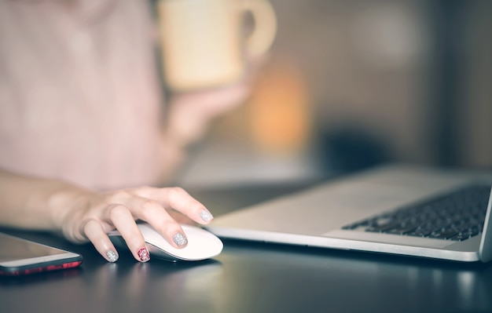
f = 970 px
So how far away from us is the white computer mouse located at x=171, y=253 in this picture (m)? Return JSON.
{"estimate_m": 0.804}
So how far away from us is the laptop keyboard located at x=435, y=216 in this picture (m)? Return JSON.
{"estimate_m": 0.921}
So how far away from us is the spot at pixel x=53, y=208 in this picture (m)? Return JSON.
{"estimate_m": 0.938}
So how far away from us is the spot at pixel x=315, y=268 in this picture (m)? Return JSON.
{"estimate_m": 0.801}
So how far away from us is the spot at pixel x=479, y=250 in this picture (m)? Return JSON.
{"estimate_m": 0.774}
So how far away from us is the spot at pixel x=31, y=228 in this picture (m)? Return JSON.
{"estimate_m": 0.966}
